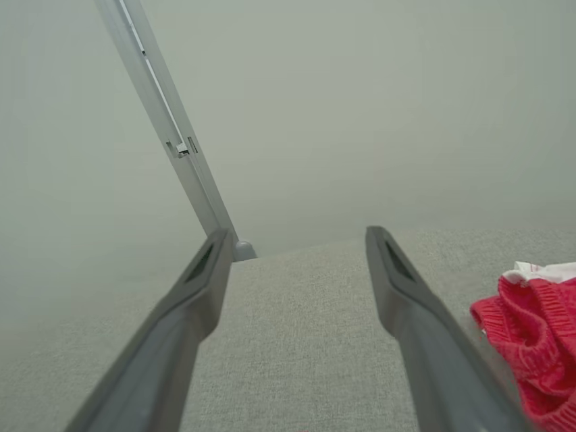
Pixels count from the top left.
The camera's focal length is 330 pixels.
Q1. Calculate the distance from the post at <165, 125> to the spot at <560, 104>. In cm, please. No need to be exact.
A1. 75 cm

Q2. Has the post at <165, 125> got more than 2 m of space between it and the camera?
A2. No

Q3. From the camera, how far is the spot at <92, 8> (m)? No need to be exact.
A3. 0.59 m

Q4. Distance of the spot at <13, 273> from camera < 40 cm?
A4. No

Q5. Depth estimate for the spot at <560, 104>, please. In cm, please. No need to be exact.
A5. 58 cm

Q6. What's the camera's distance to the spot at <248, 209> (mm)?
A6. 758 mm

